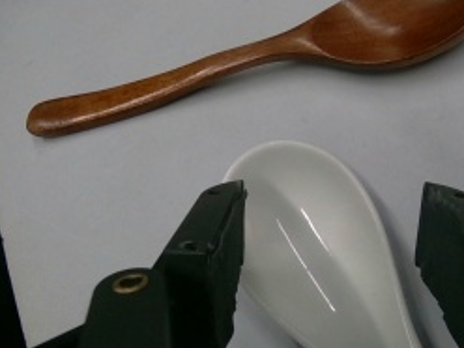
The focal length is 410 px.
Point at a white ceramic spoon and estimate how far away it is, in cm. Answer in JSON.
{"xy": [320, 279], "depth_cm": 9.7}
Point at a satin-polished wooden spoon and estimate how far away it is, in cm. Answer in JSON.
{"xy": [403, 19], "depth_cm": 13.9}
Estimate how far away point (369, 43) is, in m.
0.14
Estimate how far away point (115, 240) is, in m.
0.14
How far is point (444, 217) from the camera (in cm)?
8.2
